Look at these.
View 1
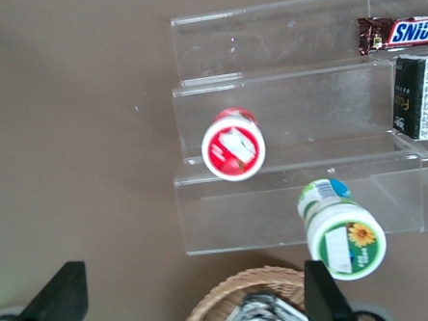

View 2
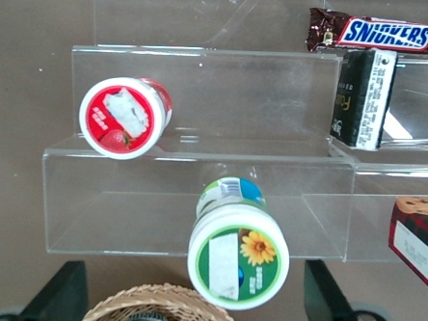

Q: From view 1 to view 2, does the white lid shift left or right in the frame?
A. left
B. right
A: A. left
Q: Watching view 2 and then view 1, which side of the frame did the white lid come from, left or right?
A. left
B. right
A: A. left
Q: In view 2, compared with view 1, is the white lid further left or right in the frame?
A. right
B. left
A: B. left
